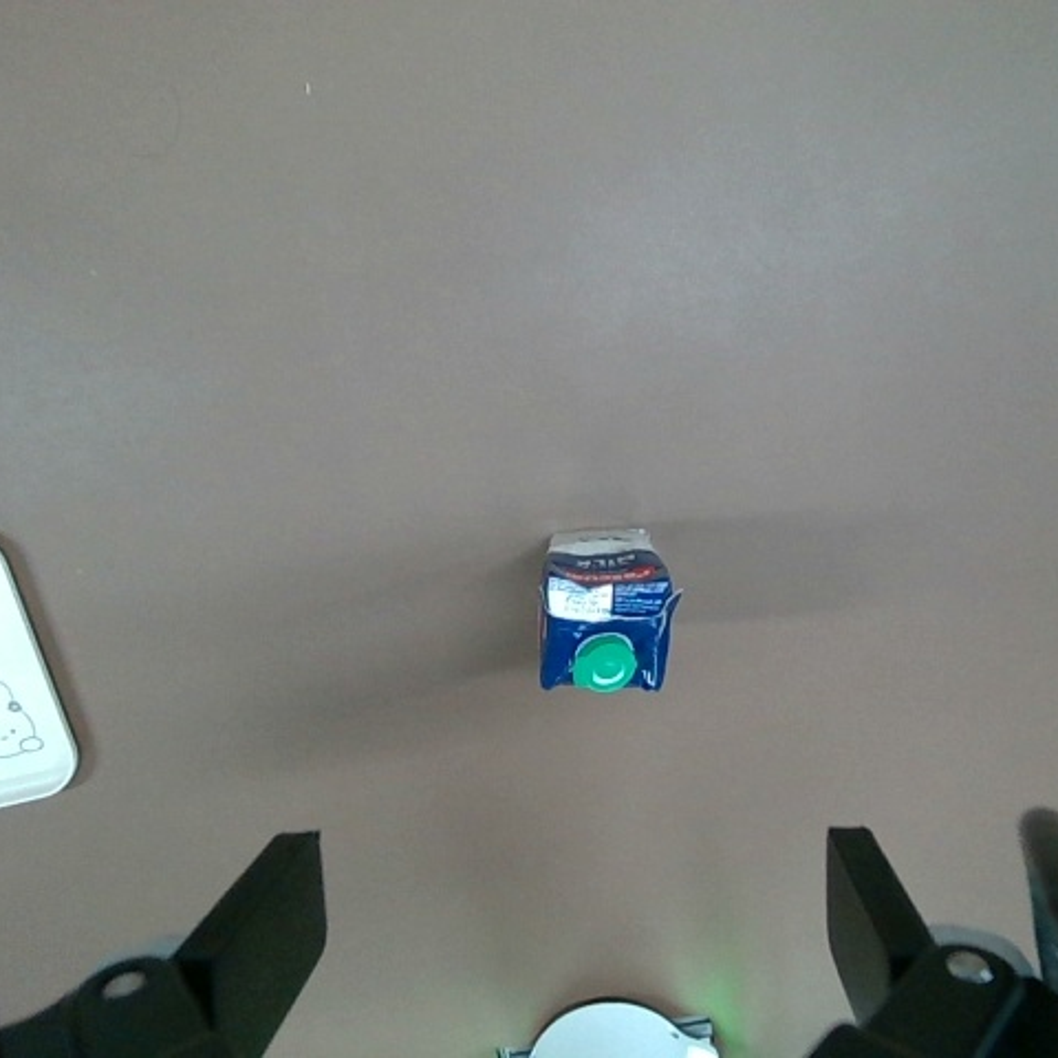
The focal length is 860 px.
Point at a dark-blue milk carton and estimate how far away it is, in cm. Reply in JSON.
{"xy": [609, 594], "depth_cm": 45.6}
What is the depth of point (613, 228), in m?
0.61
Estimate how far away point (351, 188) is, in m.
0.60
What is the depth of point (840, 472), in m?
0.65
